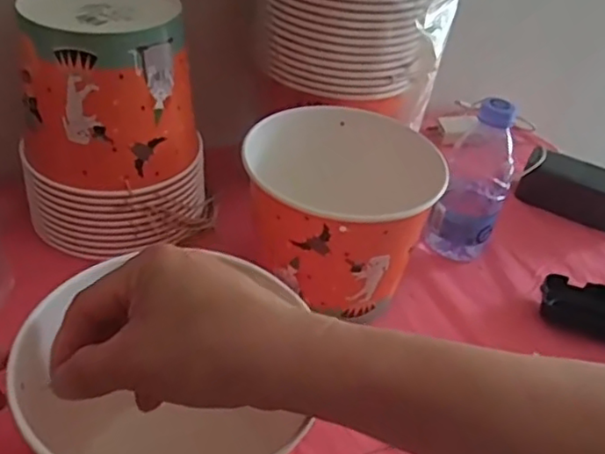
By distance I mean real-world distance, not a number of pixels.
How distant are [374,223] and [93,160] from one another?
0.237m

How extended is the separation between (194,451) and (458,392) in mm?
239

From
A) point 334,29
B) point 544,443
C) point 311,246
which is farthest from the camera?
point 334,29

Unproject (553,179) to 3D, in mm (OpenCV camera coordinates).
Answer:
(274, -52, 692)

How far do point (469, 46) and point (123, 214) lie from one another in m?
1.219

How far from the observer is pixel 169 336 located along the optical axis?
29.5 cm

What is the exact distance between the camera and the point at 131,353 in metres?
0.302

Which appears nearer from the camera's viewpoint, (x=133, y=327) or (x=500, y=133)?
(x=133, y=327)

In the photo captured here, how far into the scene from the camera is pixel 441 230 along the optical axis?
0.613 meters

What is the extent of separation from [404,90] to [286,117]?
12.3 centimetres

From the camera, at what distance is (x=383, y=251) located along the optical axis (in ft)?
1.600

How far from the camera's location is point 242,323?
0.945ft

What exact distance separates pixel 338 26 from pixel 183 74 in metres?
0.142

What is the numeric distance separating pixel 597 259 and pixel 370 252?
0.298 meters

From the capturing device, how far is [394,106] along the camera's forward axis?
2.011 ft

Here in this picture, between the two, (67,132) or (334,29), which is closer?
(67,132)

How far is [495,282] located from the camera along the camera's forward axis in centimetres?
61.2

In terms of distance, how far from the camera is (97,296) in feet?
1.081

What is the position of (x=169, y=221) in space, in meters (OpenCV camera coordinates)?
(-0.119, -0.005, 0.571)

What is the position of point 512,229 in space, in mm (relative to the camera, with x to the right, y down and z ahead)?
(222, 3, 672)

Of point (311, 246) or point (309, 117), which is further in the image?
point (309, 117)

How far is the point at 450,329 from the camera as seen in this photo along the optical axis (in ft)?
1.842

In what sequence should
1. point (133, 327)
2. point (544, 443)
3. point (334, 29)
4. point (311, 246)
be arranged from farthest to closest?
point (334, 29), point (311, 246), point (133, 327), point (544, 443)
